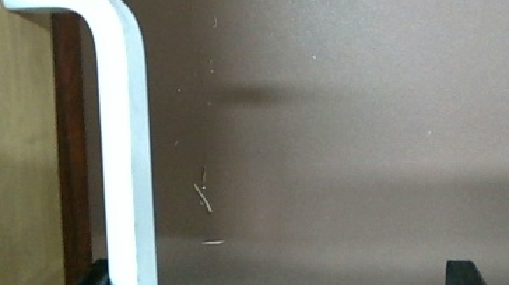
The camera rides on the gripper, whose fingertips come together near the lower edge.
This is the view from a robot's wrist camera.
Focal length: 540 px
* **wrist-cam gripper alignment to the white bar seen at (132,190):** left by 37 millimeters, then up by 34 millimeters
